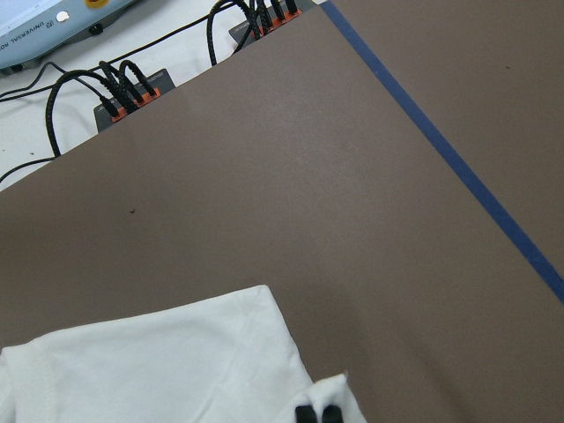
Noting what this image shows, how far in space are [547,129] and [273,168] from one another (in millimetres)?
189

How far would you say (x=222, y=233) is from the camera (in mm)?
287

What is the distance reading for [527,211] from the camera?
0.851ft

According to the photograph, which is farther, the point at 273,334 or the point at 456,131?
the point at 456,131

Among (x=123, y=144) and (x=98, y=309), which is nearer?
(x=98, y=309)

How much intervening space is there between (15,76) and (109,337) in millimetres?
407

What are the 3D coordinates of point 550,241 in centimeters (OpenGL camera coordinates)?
(16.5, -1.9, -25.1)

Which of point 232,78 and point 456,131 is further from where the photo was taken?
point 232,78

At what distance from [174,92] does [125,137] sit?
5.4 cm

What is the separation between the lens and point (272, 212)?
0.29 metres

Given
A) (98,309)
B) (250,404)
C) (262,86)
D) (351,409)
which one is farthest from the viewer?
(262,86)

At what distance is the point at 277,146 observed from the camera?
0.30 metres

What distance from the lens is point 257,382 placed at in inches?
9.80

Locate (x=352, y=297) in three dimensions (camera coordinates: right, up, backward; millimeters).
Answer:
(44, -55, -258)

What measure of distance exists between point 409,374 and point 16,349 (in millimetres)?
263

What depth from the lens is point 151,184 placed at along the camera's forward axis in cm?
30.9

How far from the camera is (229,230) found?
0.29m

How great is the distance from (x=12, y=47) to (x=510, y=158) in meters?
0.55

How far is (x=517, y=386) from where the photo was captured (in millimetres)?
229

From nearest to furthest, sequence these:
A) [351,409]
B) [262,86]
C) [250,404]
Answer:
[351,409] → [250,404] → [262,86]

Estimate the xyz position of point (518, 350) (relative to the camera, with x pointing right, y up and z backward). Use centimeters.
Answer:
(13.6, -8.1, -23.5)

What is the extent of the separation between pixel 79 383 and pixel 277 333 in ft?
0.45

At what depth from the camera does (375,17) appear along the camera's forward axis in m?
0.33
